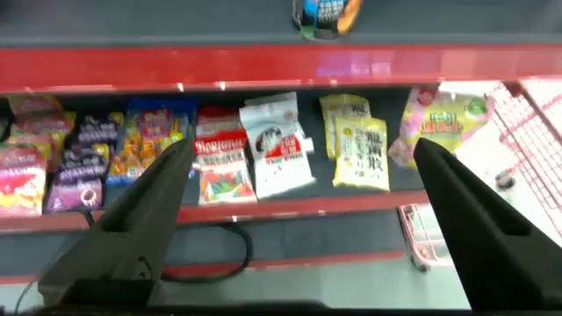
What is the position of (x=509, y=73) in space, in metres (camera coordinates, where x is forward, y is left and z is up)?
(0.315, -0.256, 0.095)

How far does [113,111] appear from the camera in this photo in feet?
2.393

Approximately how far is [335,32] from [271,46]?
6.2cm

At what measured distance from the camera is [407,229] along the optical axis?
1013mm

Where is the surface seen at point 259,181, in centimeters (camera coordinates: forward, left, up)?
(64.0, 4.3, -5.0)

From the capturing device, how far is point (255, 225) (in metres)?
1.010

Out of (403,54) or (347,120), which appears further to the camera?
(347,120)

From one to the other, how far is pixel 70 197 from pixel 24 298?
633 millimetres

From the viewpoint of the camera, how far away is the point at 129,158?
25.21 inches

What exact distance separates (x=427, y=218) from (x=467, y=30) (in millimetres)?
957

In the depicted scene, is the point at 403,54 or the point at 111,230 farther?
the point at 403,54

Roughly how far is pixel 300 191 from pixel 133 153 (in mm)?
388

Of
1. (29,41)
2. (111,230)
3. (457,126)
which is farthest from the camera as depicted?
(457,126)

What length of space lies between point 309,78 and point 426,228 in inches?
39.75

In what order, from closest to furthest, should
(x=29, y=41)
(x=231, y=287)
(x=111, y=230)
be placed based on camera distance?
(x=111, y=230) → (x=29, y=41) → (x=231, y=287)

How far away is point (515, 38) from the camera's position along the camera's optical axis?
0.296 metres

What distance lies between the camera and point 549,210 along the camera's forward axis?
3.689 feet

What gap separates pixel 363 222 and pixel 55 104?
99.9 cm

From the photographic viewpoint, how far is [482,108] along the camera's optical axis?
0.568m

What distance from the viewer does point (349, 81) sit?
300 mm

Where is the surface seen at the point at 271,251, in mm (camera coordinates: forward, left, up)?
(978, 24, -316)

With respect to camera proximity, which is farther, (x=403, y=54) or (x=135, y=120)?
(x=135, y=120)

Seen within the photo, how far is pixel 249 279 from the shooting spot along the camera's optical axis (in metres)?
1.000
